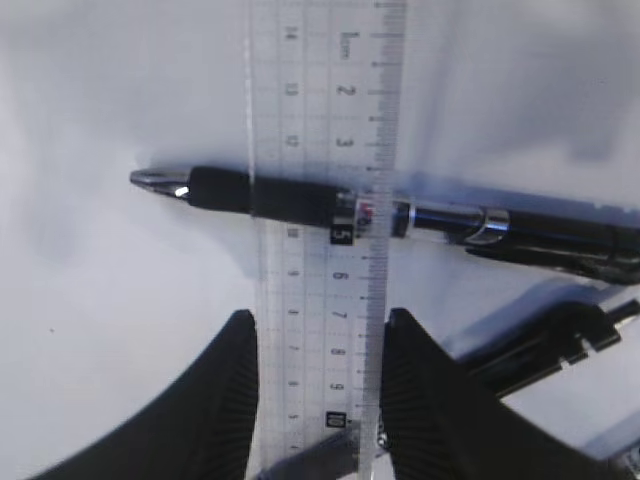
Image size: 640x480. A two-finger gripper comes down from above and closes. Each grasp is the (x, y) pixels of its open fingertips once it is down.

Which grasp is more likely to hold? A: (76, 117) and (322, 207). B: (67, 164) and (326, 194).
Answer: B

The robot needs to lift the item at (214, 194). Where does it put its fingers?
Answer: [[196, 238], [198, 118]]

